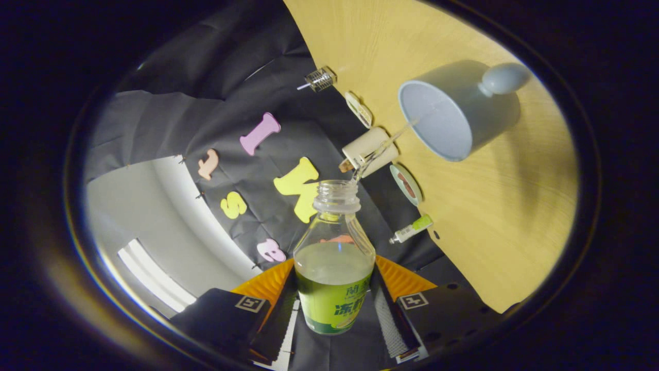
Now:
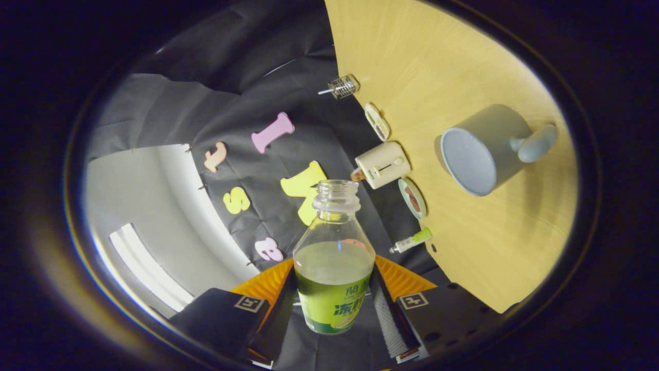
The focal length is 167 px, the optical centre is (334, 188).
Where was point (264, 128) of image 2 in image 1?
[251, 130]
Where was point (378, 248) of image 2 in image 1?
[377, 240]
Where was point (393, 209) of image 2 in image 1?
[389, 199]
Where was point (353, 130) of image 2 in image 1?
[338, 121]
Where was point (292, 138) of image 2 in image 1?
[280, 137]
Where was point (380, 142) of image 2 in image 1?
[365, 130]
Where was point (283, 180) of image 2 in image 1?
[276, 180]
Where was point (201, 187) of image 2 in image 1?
[198, 196]
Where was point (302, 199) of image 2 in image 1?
[297, 196]
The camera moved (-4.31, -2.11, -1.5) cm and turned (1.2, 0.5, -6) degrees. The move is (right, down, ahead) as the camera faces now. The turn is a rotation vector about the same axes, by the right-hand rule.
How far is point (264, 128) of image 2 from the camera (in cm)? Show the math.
Match in image 1: (251, 130)
Lens distortion: too large to triangulate
Depth by eye ≈ 87.6 cm
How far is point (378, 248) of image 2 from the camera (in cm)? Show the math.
Match in image 1: (377, 240)
Lens distortion: too large to triangulate
Depth by eye ≈ 90.9 cm
